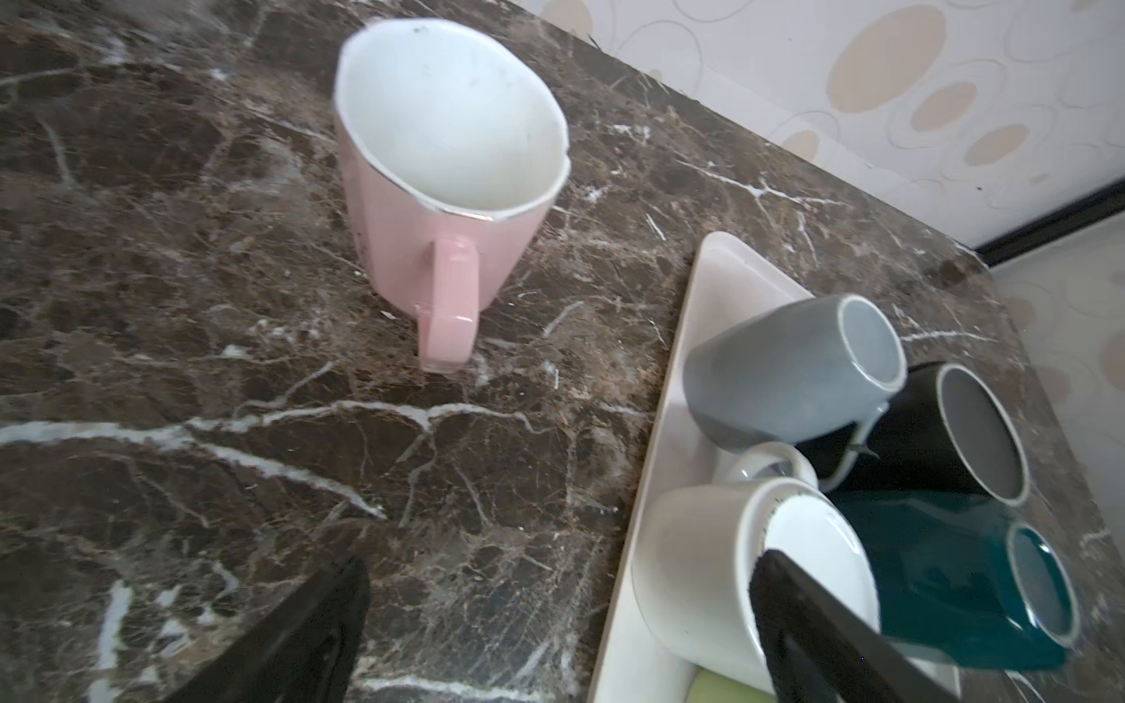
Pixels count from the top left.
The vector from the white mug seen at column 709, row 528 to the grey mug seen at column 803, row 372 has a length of 4 inches.
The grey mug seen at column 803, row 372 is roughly 3 inches across.
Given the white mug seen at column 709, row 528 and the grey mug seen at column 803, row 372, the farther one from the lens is the grey mug.
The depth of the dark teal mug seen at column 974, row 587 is 7 inches.
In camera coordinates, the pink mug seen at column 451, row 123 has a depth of 7 inches.
